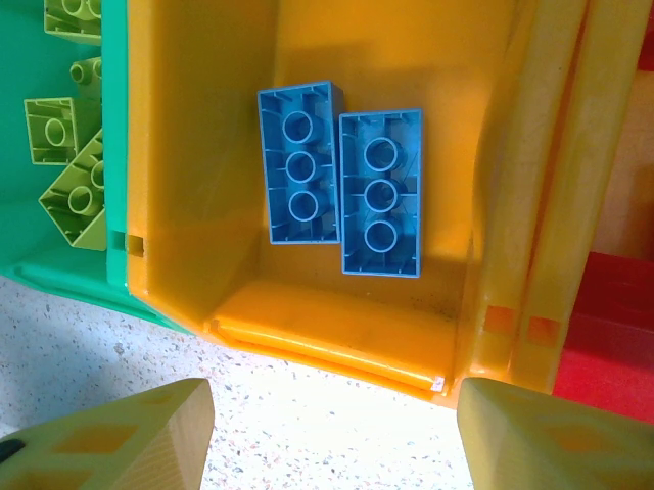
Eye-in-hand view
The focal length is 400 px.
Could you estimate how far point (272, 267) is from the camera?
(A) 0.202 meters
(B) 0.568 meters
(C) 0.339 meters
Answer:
A
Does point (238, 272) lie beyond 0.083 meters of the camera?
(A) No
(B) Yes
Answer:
B
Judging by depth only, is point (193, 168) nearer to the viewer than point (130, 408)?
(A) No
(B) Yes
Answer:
A
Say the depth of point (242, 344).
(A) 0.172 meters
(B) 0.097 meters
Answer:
A
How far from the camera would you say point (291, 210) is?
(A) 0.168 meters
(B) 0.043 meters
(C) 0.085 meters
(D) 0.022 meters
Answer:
A
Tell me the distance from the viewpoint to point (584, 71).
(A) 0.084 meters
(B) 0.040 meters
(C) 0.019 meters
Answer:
A
